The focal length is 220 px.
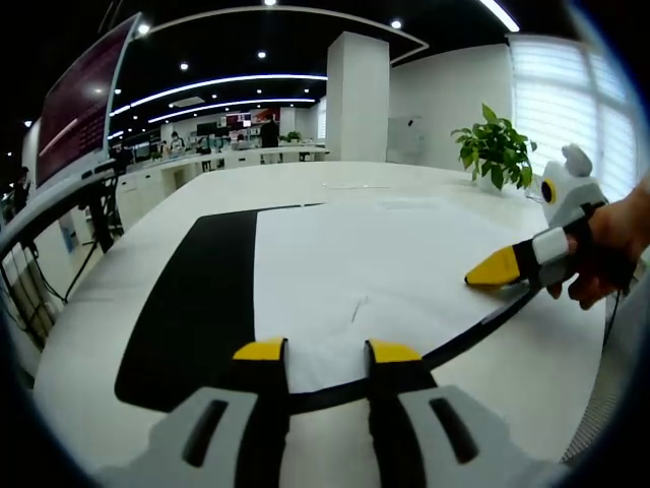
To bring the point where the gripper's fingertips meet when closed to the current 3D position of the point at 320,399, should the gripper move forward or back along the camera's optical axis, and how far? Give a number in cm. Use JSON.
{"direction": "back", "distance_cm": 2.5}

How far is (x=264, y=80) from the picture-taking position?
4.342 metres

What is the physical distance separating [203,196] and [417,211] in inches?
18.55

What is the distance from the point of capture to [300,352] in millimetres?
115

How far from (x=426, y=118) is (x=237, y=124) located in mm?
3934

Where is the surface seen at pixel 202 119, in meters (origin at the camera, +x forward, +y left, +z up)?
(4.940, 3.846, 3.834)

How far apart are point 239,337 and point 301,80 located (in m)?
6.521

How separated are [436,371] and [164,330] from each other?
189mm

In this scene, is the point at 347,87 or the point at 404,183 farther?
the point at 347,87

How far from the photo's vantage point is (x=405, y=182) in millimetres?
607

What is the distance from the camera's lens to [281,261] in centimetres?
20.4

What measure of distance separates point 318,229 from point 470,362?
220mm

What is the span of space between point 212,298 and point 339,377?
118 mm

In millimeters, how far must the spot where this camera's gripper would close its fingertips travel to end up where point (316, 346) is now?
11

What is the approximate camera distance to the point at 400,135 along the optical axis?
10.145ft

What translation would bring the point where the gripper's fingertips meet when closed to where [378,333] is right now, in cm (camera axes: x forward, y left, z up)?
(0.9, -2.9, 0.1)

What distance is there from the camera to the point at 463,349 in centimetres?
11.1

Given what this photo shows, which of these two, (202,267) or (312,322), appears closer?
(312,322)

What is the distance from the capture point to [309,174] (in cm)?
66.8

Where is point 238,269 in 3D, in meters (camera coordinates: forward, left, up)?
(0.191, 0.085, -0.025)

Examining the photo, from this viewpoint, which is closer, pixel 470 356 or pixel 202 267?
pixel 470 356

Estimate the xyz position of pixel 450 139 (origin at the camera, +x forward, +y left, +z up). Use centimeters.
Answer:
(232.5, -168.4, 142.6)

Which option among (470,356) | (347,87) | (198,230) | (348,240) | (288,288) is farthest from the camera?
(347,87)

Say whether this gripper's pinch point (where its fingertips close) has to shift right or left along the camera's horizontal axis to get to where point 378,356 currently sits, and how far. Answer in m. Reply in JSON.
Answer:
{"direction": "right", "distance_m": 0.019}

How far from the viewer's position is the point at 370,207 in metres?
0.335

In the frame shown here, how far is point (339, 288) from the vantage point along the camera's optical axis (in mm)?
167

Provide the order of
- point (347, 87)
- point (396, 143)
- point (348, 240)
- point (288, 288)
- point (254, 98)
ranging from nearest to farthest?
point (288, 288) → point (348, 240) → point (347, 87) → point (396, 143) → point (254, 98)
